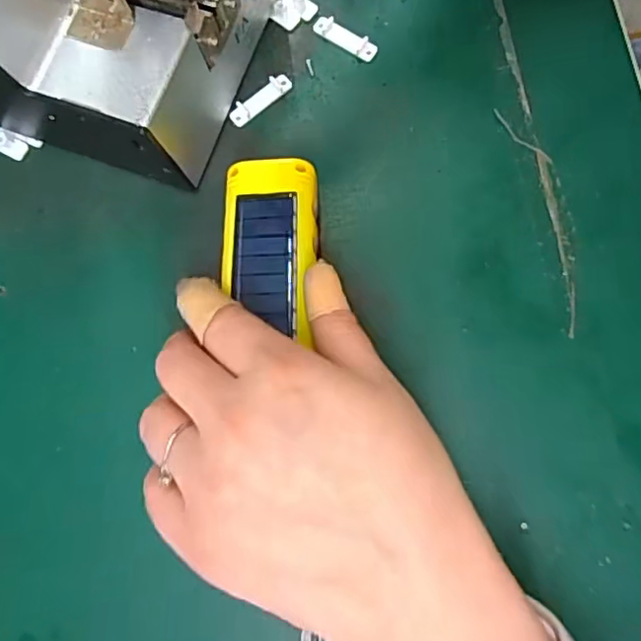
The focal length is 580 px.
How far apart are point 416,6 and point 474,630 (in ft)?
0.91

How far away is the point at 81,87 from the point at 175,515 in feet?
0.53

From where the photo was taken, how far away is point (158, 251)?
0.29 meters

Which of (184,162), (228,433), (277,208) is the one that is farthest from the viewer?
(184,162)

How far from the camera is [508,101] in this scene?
28.6 centimetres

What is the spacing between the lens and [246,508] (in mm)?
189

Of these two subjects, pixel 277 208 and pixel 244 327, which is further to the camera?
pixel 277 208

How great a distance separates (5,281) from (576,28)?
32.5cm

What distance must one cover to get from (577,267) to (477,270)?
4.5cm

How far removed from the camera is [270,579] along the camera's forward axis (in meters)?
0.19

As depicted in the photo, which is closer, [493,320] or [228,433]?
[228,433]

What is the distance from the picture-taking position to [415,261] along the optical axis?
0.925 ft

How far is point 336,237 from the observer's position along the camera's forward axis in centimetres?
28.4

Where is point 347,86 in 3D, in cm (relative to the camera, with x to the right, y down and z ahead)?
(1.4, -12.5, 29.2)

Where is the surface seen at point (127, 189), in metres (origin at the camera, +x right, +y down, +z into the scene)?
(-0.100, -0.068, 0.288)

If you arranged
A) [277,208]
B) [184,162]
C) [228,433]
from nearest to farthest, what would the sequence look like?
[228,433] → [277,208] → [184,162]

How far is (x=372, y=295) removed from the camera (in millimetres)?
280

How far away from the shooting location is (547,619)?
19.4 centimetres

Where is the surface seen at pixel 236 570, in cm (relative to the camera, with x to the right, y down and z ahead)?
(-2.6, 7.3, 19.1)

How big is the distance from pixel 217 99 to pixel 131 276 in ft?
0.34

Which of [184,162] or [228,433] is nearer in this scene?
[228,433]

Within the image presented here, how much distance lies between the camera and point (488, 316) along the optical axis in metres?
0.28

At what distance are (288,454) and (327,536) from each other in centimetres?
2.5
